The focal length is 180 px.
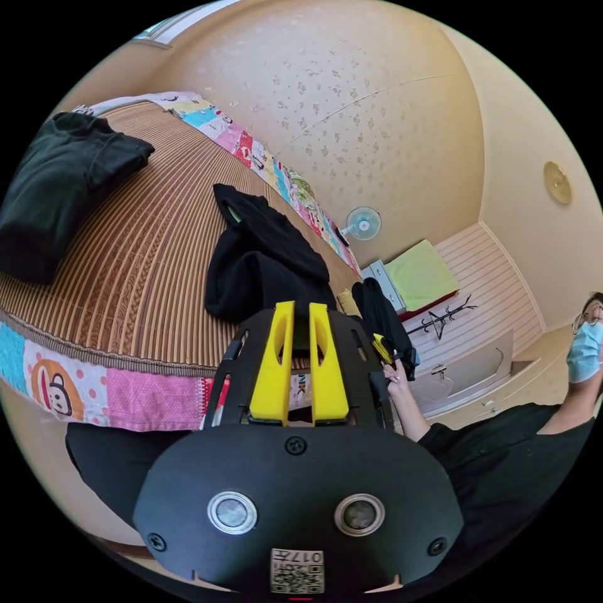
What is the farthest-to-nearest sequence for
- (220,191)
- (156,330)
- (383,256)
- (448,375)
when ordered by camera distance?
(383,256)
(448,375)
(220,191)
(156,330)

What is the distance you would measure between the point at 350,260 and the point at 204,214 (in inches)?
64.20

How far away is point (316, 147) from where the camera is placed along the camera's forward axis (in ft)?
4.369

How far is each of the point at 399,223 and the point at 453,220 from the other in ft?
4.069

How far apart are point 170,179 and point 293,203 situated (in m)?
0.976

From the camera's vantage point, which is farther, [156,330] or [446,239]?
[446,239]

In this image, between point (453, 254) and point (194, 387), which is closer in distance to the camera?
point (194, 387)

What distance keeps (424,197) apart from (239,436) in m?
3.030

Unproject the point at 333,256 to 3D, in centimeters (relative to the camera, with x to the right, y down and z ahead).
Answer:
(21.6, -38.9, 130.3)

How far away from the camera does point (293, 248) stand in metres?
0.643

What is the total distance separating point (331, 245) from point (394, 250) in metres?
2.072

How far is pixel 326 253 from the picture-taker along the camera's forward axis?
46.71 inches

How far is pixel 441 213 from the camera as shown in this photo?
2148 millimetres

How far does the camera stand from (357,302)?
0.931m

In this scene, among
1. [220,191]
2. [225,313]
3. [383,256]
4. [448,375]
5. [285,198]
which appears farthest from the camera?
[383,256]

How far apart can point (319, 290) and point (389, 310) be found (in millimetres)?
473

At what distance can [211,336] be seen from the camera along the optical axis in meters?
0.283

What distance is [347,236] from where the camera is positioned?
2.188 meters

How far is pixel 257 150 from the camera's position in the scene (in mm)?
1058

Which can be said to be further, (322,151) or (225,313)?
(322,151)

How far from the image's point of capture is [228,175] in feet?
1.816

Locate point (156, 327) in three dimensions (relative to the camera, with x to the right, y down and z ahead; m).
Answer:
(-0.215, 0.028, 0.204)

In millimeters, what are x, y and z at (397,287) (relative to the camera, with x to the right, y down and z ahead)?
(1610, -348, 2839)
